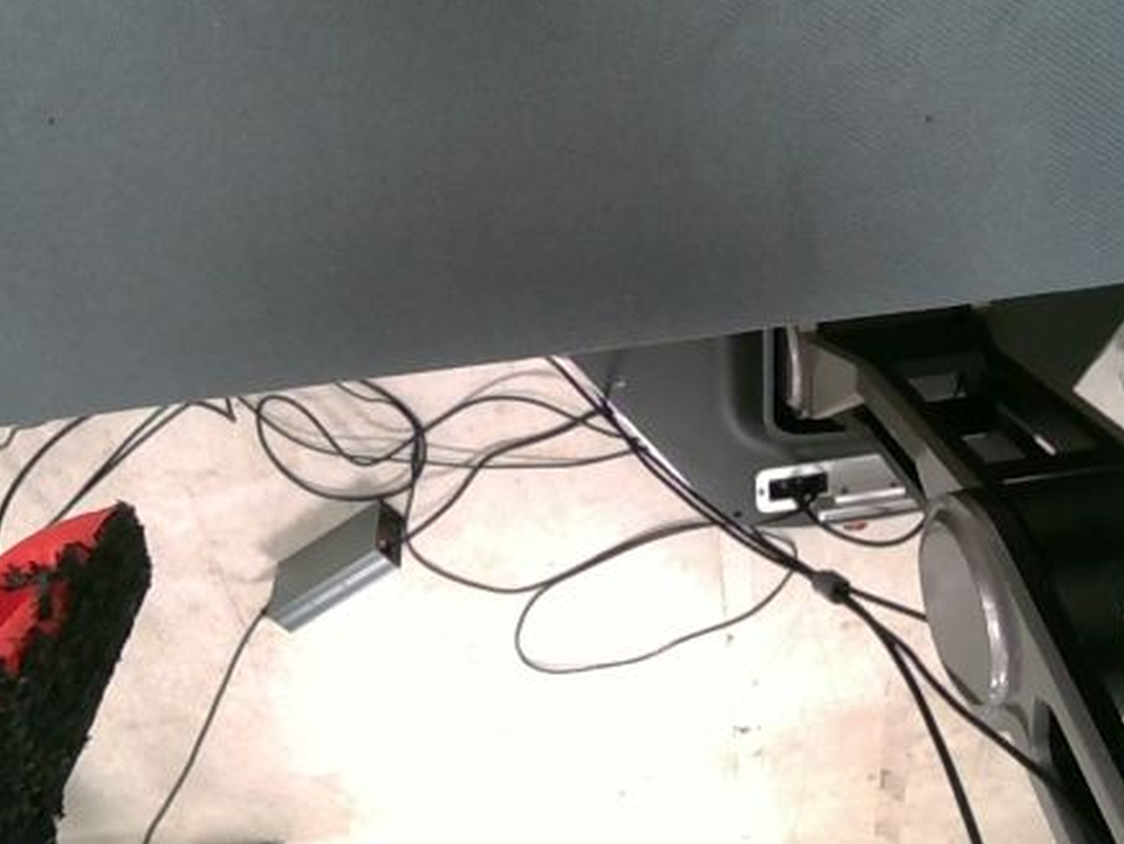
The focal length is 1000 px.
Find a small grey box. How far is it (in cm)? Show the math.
Location: (361, 546)
Edges: (271, 603), (401, 525)
Apparent size = sqrt((401 - 271)^2 + (603 - 525)^2) = 152 px
Physical size: about 21.3 cm
Distance from the camera = focal length * physical size / apparent size = 1000 * 21.3 / 152 = 140.1 cm
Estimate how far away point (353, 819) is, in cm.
181.3
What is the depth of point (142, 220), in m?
0.186
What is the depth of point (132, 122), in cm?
17.6
